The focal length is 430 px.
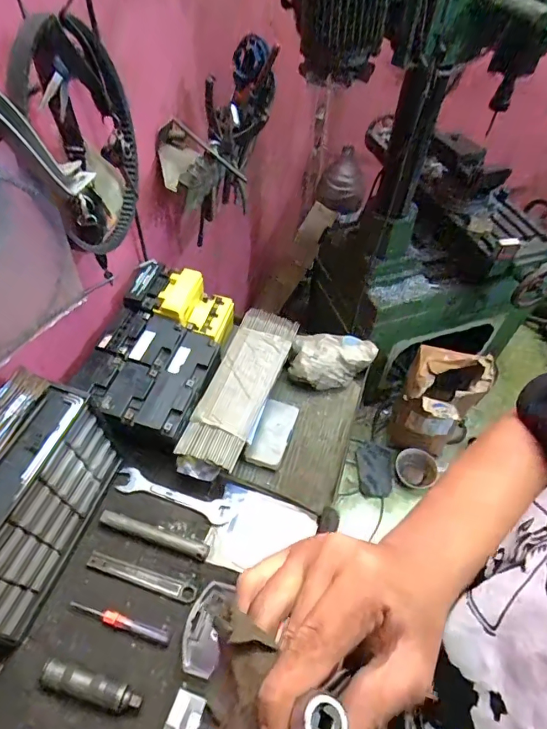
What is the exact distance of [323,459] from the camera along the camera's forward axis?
79.1 centimetres

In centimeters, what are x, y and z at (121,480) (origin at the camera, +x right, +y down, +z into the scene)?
(-25.7, 19.6, 73.5)

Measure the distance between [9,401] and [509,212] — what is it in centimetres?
133.1

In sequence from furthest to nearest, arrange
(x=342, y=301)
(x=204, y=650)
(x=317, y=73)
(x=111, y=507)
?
1. (x=342, y=301)
2. (x=317, y=73)
3. (x=111, y=507)
4. (x=204, y=650)

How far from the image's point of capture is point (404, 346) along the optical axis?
1472 mm

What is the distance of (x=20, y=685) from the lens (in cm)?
57.6

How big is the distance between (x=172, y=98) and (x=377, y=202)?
0.723 metres

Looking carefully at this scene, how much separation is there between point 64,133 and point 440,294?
1.075 m

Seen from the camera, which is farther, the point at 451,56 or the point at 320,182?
the point at 320,182

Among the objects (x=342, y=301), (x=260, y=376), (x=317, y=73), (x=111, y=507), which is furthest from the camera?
(x=342, y=301)

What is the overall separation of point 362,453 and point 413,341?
1.435ft

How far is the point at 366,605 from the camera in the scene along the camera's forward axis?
0.211 m

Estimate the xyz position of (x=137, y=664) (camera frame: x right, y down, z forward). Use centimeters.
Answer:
(-18.4, 40.6, 58.9)

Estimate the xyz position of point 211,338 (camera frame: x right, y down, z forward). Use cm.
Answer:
(-11.9, -5.0, 84.0)

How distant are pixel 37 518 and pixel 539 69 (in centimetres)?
132.6

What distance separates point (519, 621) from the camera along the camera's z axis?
0.220 metres

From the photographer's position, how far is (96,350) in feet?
2.560

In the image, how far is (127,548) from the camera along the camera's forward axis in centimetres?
67.7

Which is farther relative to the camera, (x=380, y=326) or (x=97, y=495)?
(x=380, y=326)

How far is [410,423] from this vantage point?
1401 millimetres

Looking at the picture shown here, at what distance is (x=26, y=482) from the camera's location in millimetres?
531

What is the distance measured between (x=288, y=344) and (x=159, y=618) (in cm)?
49.9

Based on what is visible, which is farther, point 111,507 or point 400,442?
point 400,442
